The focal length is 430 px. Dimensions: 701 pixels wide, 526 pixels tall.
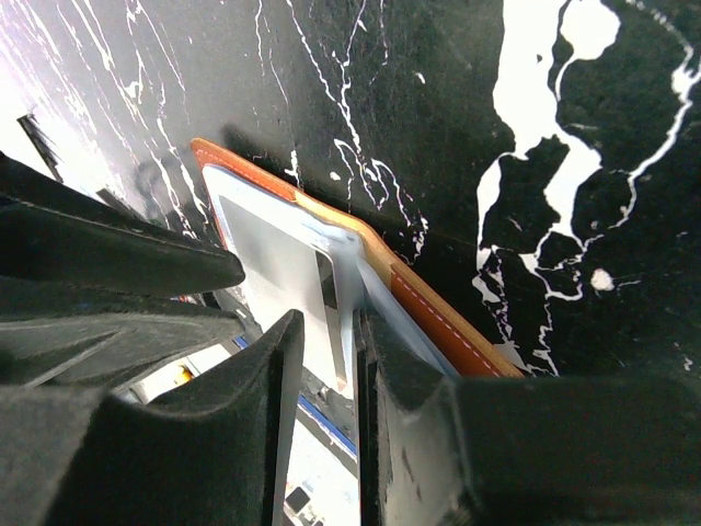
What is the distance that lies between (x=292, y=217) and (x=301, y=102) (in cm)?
3.6

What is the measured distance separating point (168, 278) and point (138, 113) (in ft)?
0.349

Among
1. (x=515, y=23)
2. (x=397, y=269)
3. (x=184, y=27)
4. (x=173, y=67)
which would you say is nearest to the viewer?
(x=515, y=23)

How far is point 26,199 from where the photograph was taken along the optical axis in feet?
0.409

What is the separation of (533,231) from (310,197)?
2.82 inches

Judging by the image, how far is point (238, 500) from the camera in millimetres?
65

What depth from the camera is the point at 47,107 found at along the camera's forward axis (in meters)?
0.378

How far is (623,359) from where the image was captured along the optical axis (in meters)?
0.085

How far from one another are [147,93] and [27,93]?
0.328 meters

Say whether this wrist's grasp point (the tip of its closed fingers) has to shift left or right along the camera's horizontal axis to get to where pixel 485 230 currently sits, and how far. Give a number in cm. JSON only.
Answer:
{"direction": "right", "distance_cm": 3.7}

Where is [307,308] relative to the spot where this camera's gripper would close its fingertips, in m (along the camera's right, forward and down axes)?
(-0.008, 0.011, -0.001)

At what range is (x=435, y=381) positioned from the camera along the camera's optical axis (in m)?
0.082

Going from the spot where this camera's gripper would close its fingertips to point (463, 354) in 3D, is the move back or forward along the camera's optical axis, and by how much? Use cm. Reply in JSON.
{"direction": "back", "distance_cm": 4.5}

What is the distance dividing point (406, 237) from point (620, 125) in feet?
0.192

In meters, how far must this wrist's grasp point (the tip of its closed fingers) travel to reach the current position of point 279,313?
0.044

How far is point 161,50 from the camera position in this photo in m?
0.155

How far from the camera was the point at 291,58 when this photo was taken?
107 millimetres

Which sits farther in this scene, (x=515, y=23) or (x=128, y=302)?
(x=128, y=302)

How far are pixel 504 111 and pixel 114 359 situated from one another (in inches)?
5.57

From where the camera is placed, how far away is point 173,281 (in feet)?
0.512

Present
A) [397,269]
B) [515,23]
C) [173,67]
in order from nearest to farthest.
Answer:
[515,23] → [397,269] → [173,67]

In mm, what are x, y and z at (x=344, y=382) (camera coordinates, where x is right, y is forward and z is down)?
(-3, 177, 48)

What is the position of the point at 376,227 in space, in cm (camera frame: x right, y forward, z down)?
(0.7, 12.1, -1.1)

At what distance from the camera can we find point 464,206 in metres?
0.093

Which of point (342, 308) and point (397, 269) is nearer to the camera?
point (397, 269)

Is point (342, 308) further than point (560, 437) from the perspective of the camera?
Yes

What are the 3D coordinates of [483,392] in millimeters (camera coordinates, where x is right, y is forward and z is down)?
(11, 34, 10)
